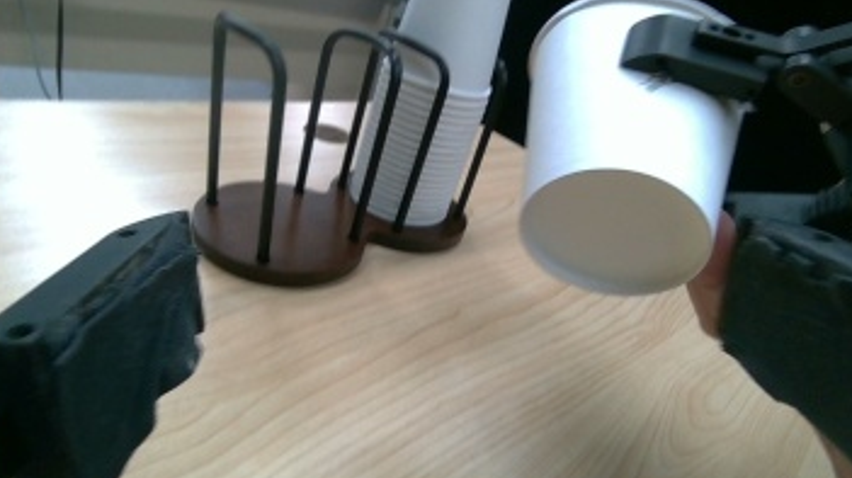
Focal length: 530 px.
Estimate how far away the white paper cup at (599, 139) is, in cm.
15.4
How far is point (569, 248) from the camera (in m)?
0.167
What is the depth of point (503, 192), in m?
0.507
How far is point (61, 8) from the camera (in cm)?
127.6
